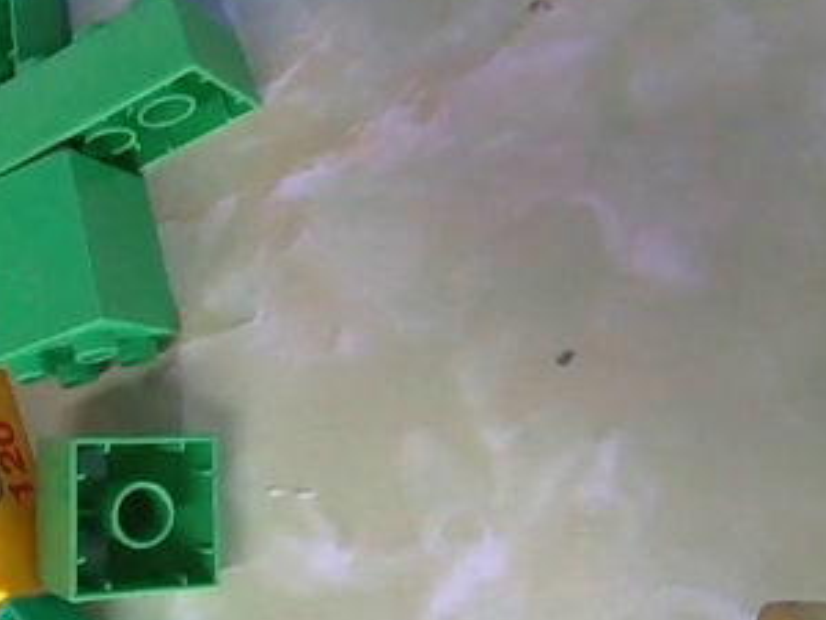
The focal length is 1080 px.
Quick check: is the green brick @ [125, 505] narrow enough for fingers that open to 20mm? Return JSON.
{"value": false}
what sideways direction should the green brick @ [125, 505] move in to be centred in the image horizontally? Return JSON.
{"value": "right"}
